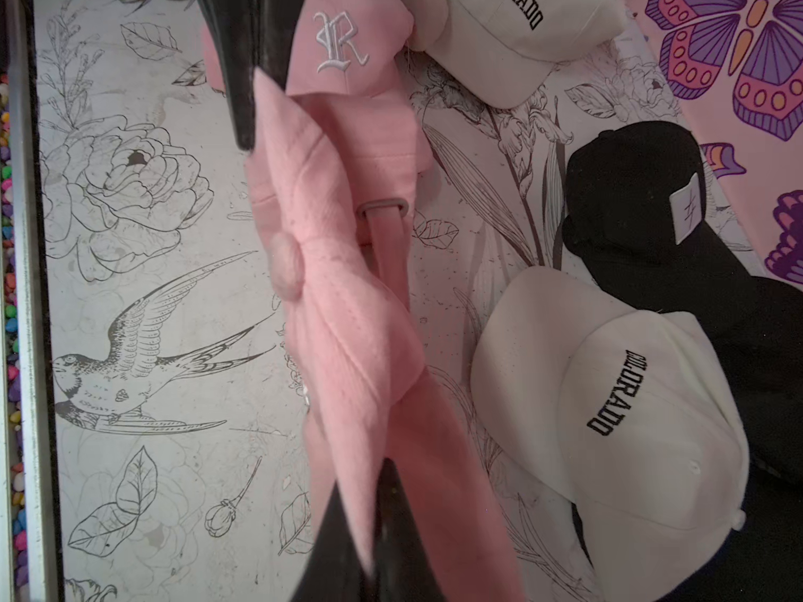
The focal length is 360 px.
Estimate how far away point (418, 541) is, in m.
0.067
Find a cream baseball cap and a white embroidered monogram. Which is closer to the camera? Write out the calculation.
Cream baseball cap: pixel (528, 15), depth ≈ 37.9 cm
White embroidered monogram: pixel (326, 37), depth ≈ 29.2 cm
Comparison: 29.2 < 37.9
Closer: white embroidered monogram
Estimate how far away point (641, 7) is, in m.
0.504
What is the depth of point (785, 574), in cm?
24.7
